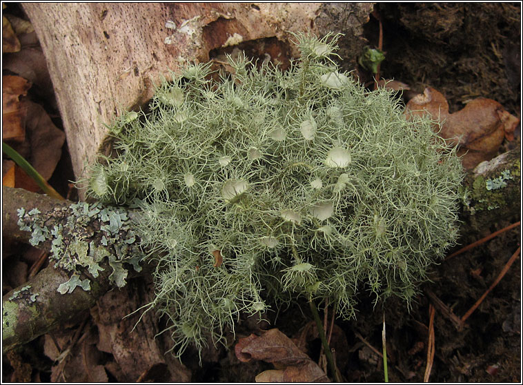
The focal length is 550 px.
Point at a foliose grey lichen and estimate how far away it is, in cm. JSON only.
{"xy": [83, 242], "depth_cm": 12.9}
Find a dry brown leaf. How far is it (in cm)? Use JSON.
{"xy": [43, 140], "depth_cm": 16.8}
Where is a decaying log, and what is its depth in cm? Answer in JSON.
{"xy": [155, 47], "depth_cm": 14.0}
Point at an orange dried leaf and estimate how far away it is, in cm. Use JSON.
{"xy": [468, 125], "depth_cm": 15.6}
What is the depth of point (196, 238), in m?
0.128
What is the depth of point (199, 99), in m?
0.136
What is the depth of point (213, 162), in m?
0.129
